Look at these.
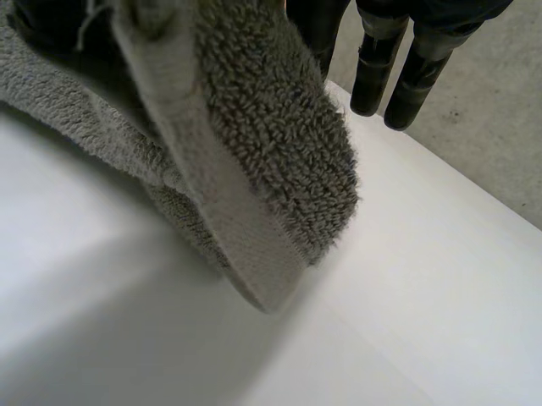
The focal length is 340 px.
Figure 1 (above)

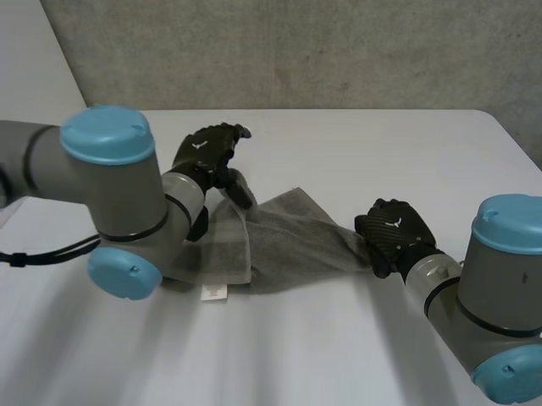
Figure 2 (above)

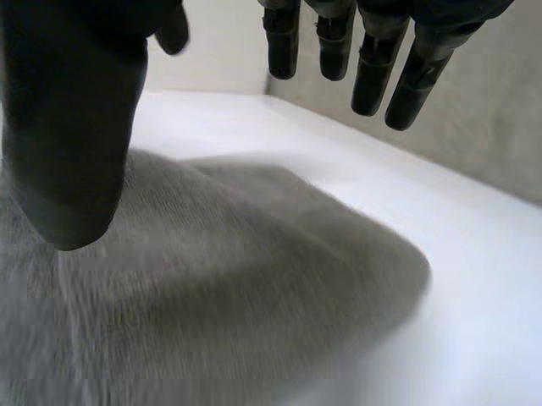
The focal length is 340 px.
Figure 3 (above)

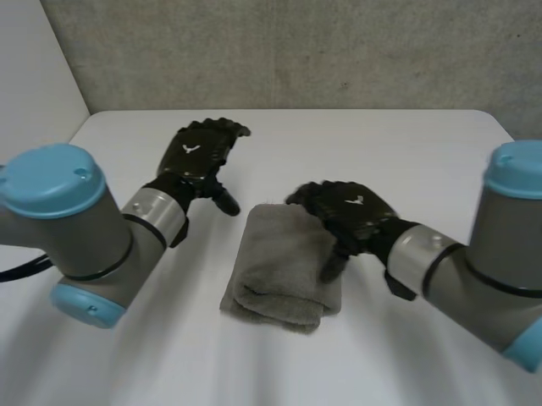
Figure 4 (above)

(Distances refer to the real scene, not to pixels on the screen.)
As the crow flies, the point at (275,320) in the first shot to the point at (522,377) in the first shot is 9.9 inches.
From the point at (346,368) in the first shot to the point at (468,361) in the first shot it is 5.2 inches.
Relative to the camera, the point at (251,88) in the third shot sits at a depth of 36.6 inches.
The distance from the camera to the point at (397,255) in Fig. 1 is 13.9 inches.
